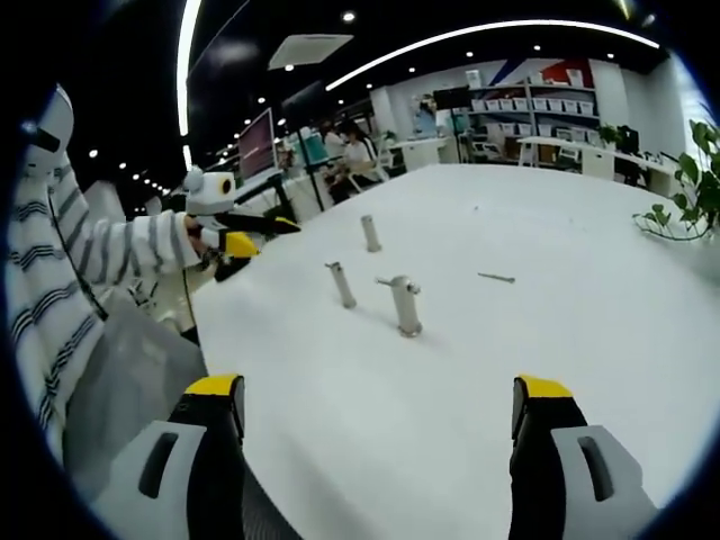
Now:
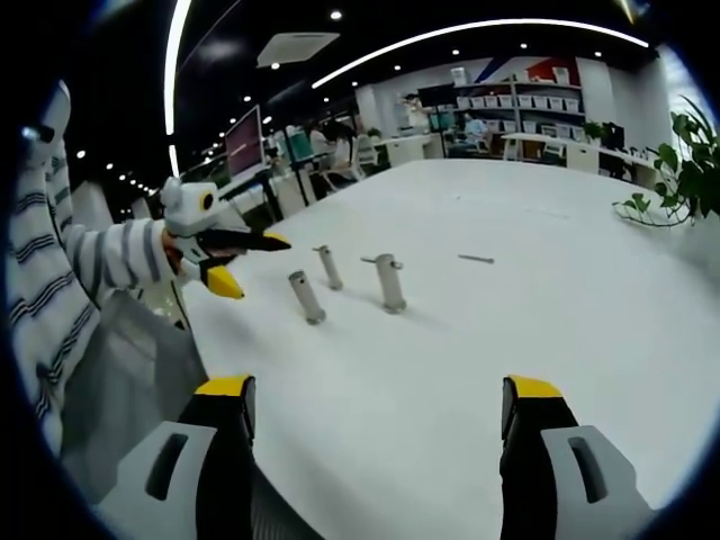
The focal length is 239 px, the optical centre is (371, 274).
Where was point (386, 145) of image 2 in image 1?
[401, 148]
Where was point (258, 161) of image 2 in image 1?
[270, 165]
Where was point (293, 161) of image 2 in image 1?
[307, 164]
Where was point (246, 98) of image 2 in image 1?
[261, 99]
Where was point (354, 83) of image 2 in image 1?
[369, 85]
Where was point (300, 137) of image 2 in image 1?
[315, 140]
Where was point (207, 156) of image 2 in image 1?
[222, 157]
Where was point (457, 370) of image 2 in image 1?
[470, 400]
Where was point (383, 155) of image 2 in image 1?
[398, 158]
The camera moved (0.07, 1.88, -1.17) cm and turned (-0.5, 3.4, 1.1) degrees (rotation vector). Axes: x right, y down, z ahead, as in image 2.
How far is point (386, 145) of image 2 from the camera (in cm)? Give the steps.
Same point in image 1: (401, 148)
Lens distortion: too large to triangulate
Estimated depth ≈ 320.8 cm
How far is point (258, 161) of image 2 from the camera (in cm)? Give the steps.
Same point in image 1: (270, 165)
Lens distortion: too large to triangulate
Estimated depth ≈ 70.1 cm
